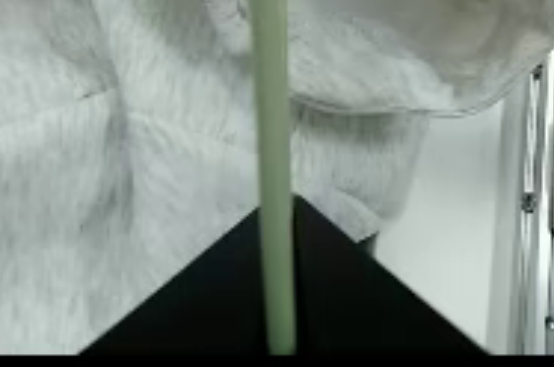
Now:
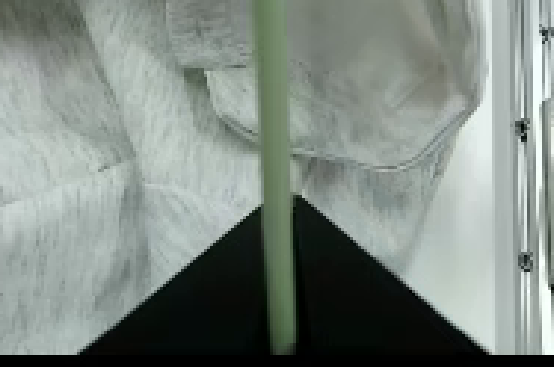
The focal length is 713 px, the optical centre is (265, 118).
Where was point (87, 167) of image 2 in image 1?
[71, 94]
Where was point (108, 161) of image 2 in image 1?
[92, 89]
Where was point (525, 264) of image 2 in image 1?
[528, 205]
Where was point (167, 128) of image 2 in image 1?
[154, 57]
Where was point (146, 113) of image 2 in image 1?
[133, 40]
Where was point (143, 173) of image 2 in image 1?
[127, 103]
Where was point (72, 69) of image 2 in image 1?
out of view
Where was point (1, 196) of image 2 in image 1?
out of view
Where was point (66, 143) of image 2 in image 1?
[51, 68]
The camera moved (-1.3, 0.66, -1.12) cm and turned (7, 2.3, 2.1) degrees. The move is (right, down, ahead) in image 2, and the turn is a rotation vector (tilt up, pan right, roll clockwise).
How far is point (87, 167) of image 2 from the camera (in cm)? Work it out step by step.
In image 1: (71, 94)
Lens distortion: small
Without the rotation = (71, 94) rotated by (-7, -2.3, -2.1) degrees = (40, 189)
Disparity in x = 40 − 87 = -47 px
Pixels from centre = 40 − 265 = -225 px
Depth = (focal length × move right − pixels from centre × move ahead) ÷ disparity = (713 × (-1.3) − (-225) × (-1.12)) ÷ (-47) = (-926.9 − 252) ÷ (-47) = -1178.9 ÷ (-47) = 25.1 cm
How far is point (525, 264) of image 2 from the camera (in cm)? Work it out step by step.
In image 1: (528, 205)
Lens distortion: small
Without the rotation = (528, 205) rotated by (-7, -2.3, -2.1) degrees = (506, 284)
Disparity in y = 284 − 264 = 20 px
Pixels from centre = 284 − 118 = 166 px
Depth = (focal length × move down − pixels from centre × move ahead) ÷ disparity = (713 × 0.66 − 166 × (-1.12)) ÷ 20 = (470.58 − (-185.92)) ÷ 20 = 656.5 ÷ 20 = 32.8 cm
